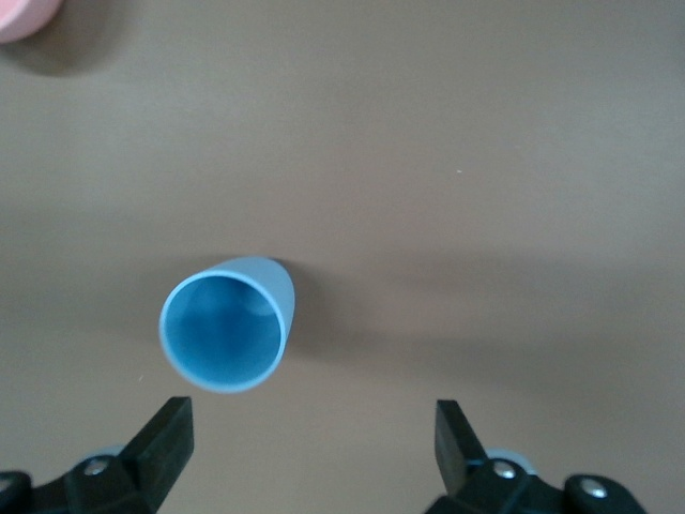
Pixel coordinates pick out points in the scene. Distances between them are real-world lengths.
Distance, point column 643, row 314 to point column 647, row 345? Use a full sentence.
The distance from point column 643, row 314 to point column 647, row 345 is 2.9 cm.
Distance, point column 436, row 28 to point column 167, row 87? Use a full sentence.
The distance from point column 436, row 28 to point column 167, row 87 is 21.3 cm.
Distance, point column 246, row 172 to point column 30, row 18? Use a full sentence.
The distance from point column 246, row 172 to point column 30, row 18 is 17.4 cm.
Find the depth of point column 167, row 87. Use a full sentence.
From the viewpoint of this photo, point column 167, row 87 is 32.5 cm away.
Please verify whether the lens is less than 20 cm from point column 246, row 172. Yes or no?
no
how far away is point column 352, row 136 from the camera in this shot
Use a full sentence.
In this image, the depth of point column 352, row 136 is roughly 32.8 cm.
